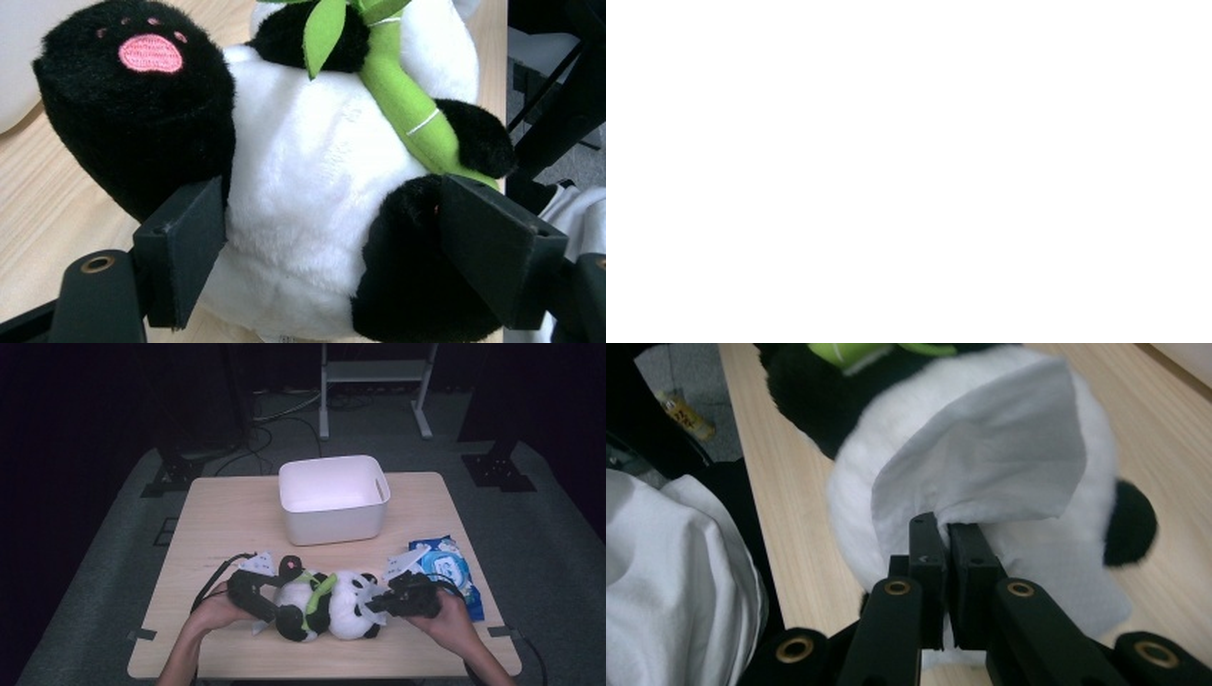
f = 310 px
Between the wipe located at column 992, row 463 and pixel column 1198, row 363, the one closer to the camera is the wipe located at column 992, row 463.
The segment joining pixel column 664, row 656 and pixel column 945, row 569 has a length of 262 mm.
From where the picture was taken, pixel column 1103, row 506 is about 128 mm away.
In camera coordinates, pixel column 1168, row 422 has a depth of 213 mm.
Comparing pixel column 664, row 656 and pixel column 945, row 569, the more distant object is pixel column 664, row 656.
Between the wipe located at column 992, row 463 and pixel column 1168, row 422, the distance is 203 mm.
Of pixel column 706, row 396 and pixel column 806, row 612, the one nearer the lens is pixel column 806, row 612.
